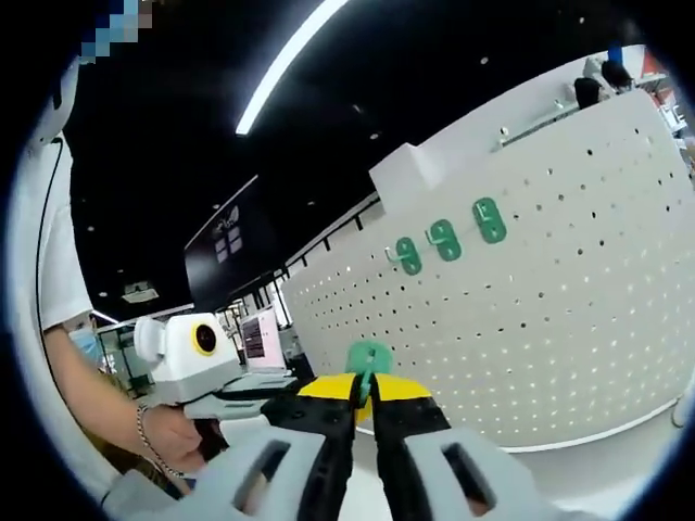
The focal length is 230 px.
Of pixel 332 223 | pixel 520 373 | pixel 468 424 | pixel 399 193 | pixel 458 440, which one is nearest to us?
pixel 458 440

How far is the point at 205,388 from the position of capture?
0.123 metres

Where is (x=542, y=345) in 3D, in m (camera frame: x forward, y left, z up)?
(0.168, -0.184, -0.081)

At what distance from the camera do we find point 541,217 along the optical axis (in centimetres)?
15.6

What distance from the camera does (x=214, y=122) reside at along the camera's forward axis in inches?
63.09

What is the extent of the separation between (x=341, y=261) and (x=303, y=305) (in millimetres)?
160

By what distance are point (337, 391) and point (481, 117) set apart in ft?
9.807

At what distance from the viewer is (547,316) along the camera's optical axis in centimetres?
16.3

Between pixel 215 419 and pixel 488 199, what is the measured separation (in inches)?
11.11

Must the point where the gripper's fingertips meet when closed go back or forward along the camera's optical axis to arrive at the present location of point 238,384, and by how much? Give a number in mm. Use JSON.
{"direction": "forward", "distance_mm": 25}

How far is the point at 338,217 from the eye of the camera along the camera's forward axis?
166.86 inches

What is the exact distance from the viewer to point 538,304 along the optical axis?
17.0cm

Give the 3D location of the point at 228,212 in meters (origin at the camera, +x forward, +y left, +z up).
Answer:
(0.729, 0.484, 0.199)

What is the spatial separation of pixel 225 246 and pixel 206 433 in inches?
30.38

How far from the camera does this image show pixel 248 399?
0.444 ft

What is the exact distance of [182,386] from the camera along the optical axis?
0.341 feet

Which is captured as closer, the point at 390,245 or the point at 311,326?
the point at 390,245

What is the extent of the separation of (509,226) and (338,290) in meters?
0.265

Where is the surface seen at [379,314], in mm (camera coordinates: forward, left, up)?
(313, -27, -67)

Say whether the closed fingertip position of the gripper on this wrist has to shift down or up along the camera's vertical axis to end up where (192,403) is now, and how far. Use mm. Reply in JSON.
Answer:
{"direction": "down", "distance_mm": 40}

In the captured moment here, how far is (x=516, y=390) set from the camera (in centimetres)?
18.9

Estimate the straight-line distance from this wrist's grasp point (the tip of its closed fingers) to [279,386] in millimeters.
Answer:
79

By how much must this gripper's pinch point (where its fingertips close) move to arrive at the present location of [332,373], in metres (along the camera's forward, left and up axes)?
(0.301, 0.067, -0.164)

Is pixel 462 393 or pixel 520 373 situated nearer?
pixel 520 373

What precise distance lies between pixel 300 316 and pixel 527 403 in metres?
0.437

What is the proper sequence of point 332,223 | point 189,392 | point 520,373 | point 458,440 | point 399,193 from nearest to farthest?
point 458,440, point 189,392, point 520,373, point 399,193, point 332,223

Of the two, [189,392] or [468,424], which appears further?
[468,424]
